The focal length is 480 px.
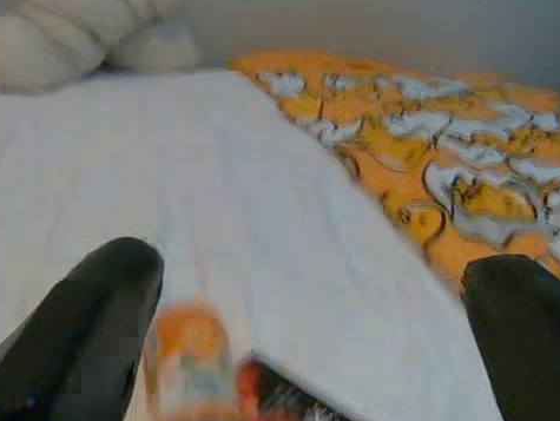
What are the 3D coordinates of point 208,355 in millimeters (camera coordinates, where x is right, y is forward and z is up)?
(-43, 286, -87)

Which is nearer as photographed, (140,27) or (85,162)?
(85,162)

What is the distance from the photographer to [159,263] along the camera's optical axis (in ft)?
0.339

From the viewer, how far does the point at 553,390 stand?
7.2 cm

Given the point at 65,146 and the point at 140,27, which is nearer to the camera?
the point at 65,146

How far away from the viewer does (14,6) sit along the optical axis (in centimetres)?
90.9

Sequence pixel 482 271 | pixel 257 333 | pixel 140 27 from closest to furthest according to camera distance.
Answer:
pixel 482 271 < pixel 257 333 < pixel 140 27

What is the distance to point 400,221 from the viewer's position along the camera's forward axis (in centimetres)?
54.9

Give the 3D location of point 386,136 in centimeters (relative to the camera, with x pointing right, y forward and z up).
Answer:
(17.1, 78.4, 11.9)

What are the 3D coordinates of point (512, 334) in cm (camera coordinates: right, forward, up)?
(4.1, 8.5, -2.2)

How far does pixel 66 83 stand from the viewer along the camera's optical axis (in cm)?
91.9

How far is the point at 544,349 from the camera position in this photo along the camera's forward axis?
0.074 metres

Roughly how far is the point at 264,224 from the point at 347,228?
92 millimetres

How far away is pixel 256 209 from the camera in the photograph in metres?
0.557

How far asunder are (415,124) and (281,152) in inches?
11.24

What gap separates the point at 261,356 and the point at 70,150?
0.452 meters

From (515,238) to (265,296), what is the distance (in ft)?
0.937

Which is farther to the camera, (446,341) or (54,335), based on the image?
(446,341)

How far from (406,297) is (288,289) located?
10.7cm

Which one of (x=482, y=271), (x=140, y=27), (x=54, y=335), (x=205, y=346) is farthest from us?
(x=140, y=27)

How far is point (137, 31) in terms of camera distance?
99.7cm

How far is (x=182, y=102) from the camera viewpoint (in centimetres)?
87.6

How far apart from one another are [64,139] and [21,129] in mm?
82
